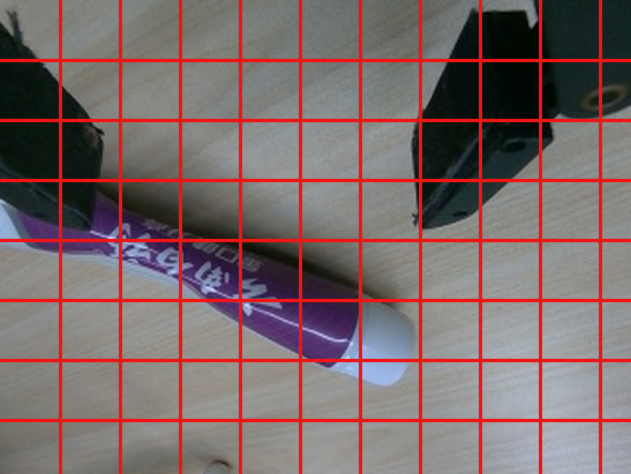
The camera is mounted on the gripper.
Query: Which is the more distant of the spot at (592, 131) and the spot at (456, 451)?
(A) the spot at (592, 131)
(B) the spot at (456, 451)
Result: (B) the spot at (456, 451)
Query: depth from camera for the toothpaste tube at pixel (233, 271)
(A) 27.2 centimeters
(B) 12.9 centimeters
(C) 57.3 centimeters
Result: (B) 12.9 centimeters
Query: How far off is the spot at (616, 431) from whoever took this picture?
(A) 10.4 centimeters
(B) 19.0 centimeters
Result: (B) 19.0 centimeters
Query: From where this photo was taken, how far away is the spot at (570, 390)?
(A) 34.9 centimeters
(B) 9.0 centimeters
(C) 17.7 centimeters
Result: (C) 17.7 centimeters
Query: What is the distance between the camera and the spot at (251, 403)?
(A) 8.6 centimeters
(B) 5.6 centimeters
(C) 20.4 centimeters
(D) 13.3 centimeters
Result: (C) 20.4 centimeters
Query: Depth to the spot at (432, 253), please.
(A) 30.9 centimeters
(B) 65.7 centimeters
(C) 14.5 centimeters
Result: (C) 14.5 centimeters
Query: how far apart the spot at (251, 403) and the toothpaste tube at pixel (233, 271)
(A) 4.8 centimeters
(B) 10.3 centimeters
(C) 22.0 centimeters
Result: (B) 10.3 centimeters
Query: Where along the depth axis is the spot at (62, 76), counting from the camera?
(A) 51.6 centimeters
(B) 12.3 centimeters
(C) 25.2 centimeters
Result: (B) 12.3 centimeters
